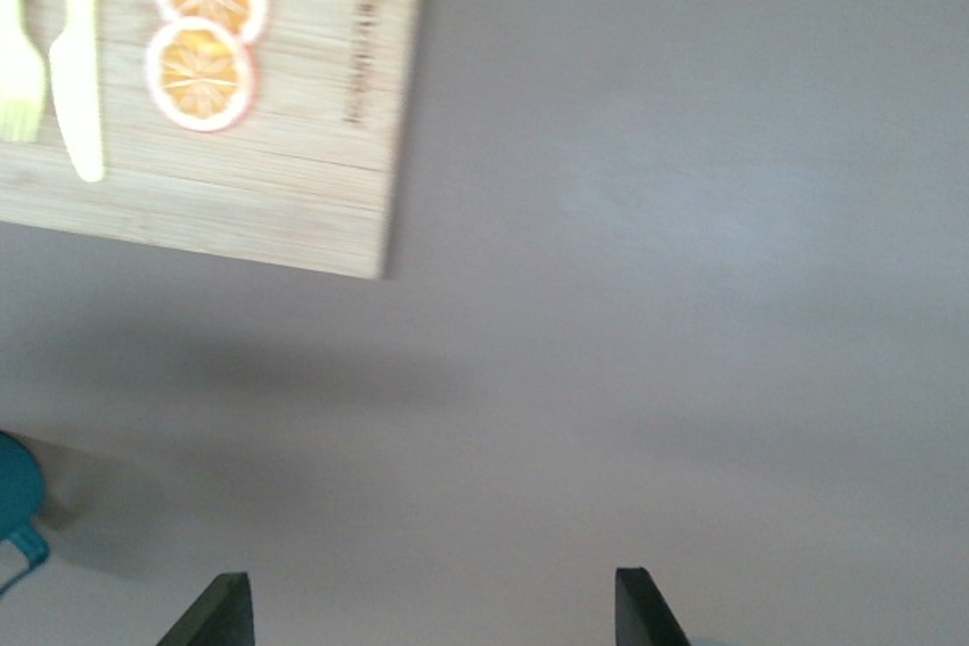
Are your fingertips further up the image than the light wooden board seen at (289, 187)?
no

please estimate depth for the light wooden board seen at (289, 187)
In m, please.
approx. 0.360 m

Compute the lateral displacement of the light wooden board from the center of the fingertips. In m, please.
0.096 m left

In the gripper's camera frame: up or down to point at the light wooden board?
up

